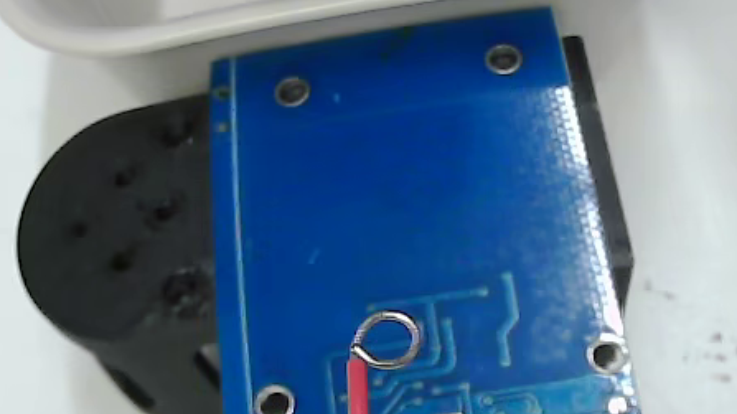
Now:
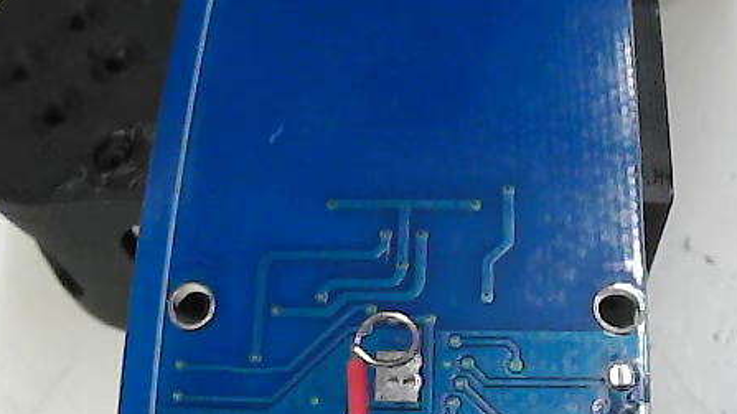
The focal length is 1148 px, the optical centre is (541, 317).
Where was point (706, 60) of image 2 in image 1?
[641, 126]
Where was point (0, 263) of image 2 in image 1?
[68, 388]
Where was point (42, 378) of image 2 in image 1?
out of view
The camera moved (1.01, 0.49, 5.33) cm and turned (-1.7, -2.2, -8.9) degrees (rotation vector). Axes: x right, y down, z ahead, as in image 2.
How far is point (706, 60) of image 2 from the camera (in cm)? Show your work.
Match in image 1: (641, 126)
Lens distortion: too large to triangulate
Estimated depth ≈ 28.7 cm
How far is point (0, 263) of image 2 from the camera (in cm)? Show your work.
Match in image 1: (68, 388)
Lens distortion: too large to triangulate
Estimated depth ≈ 26.0 cm
